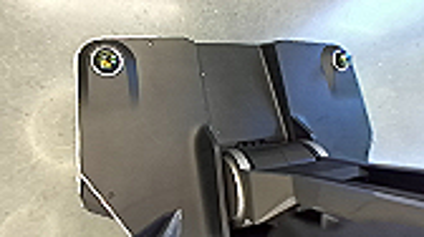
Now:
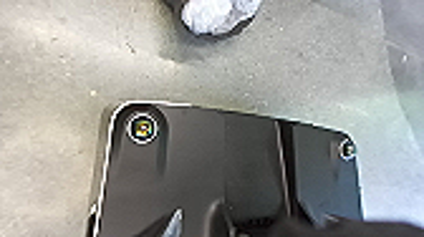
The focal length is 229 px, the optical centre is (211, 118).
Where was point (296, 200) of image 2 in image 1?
[291, 117]
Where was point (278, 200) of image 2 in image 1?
[272, 122]
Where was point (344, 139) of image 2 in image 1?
[336, 50]
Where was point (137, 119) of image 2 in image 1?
[99, 52]
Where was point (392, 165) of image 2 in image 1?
[412, 90]
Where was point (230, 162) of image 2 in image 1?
[213, 90]
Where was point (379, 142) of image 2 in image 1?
[393, 68]
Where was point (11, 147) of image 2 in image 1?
[8, 124]
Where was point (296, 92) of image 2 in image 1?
[287, 28]
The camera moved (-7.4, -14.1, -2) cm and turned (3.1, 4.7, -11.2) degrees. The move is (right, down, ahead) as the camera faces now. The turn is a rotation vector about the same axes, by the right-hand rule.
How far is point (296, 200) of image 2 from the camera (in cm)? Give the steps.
In image 1: (291, 117)
Lens distortion: small
Without the rotation = (291, 117) rotated by (-3.1, -4.7, 11.2) degrees = (268, 143)
Shift in y = 143 - 200 = -57 px
Pixels from centre = 143 - 118 = 25 px
Depth = (focal length × move down - pixels from centre × move ahead) / shift = (229 × (-14.1) - 25 × (-2)) / (-57) = (-3228.9 - (-50)) / (-57) = -3178.9 / (-57) = 55.8 cm
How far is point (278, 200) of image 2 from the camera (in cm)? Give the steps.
In image 1: (272, 122)
Lens distortion: small
Without the rotation = (272, 122) rotated by (-3.1, -4.7, 11.2) degrees = (249, 144)
Shift in y = 144 - 200 = -56 px
Pixels from centre = 144 - 118 = 26 px
Depth = (focal length × move down - pixels from centre × move ahead) / shift = (229 × (-14.1) - 26 × (-2)) / (-56) = (-3228.9 - (-52)) / (-56) = -3176.9 / (-56) = 56.7 cm
